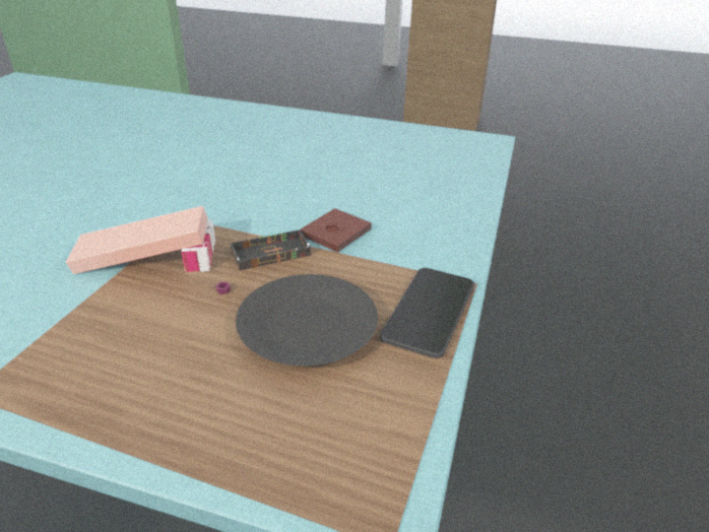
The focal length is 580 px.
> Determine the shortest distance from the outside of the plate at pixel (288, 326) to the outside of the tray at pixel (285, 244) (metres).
0.06 m
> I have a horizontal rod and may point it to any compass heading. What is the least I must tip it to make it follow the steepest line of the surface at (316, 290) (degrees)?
22 deg
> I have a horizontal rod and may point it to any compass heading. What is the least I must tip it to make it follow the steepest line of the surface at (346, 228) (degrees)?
0 deg
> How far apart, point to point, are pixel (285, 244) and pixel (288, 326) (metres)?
0.18 m
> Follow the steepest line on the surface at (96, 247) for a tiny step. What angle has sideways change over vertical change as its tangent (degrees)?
77 deg
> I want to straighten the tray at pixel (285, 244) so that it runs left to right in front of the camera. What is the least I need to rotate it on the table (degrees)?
23 deg
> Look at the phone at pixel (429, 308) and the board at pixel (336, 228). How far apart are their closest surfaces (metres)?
0.12 m
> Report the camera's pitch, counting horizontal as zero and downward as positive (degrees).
35 deg
